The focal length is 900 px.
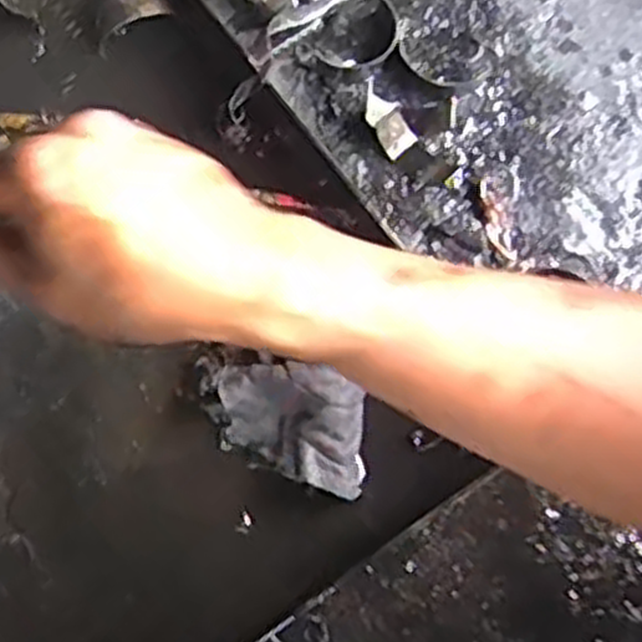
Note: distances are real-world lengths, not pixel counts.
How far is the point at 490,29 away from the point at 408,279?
431mm

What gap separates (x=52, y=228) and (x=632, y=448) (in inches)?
8.08

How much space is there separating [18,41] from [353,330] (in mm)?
460

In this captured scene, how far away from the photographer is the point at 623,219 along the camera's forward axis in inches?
25.44

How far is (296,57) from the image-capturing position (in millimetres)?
657

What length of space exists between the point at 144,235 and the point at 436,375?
0.350 feet

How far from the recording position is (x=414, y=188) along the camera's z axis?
640mm

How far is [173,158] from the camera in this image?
1.027 ft

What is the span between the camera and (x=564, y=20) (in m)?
0.680

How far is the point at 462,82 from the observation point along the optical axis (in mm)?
664

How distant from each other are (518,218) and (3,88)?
1.256ft

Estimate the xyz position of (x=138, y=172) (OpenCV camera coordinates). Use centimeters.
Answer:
(-6.3, -5.2, 30.2)

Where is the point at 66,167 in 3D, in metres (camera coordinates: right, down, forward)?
(-0.087, -0.053, 0.294)

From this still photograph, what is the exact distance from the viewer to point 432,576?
0.582 m

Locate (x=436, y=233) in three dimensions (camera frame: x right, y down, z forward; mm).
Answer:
(78, -64, 633)

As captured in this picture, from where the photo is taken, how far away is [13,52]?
629 mm

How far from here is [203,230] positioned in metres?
0.299
